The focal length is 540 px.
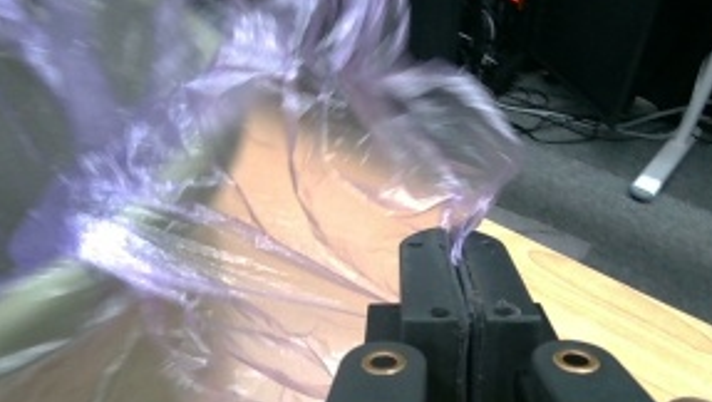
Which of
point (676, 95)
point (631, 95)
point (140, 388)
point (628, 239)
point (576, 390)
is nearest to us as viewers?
point (576, 390)

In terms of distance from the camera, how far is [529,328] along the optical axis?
7.4 centimetres

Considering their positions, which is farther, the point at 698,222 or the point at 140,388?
the point at 698,222

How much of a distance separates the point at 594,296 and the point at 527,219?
1.095 metres

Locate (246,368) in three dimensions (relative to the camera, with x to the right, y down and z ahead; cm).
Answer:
(-5.9, 9.1, 29.4)

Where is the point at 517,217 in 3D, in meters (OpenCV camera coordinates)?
(0.431, 0.043, 1.409)

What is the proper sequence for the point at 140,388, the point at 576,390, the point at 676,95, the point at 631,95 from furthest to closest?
the point at 676,95
the point at 631,95
the point at 140,388
the point at 576,390

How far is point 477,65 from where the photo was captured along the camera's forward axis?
5.601 ft

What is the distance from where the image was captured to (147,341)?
0.986 feet

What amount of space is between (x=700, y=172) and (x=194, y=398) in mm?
1721

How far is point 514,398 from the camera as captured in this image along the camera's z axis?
7.4 centimetres

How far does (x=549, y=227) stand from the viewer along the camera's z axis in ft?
4.520

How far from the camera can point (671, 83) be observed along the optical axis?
163.3 centimetres

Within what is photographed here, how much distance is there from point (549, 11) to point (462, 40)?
383 mm

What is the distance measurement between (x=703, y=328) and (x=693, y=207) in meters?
1.328

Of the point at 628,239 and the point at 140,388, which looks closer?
the point at 140,388

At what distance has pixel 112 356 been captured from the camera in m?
0.293

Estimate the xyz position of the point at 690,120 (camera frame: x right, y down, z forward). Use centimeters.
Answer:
(102.2, -24.7, 157.5)

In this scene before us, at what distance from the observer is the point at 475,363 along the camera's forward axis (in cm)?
7.7

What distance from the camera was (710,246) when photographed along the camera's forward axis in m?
1.306

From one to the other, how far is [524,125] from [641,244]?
60.3 centimetres

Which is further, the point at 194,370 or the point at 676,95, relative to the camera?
the point at 676,95

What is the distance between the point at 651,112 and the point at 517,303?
192.2 cm
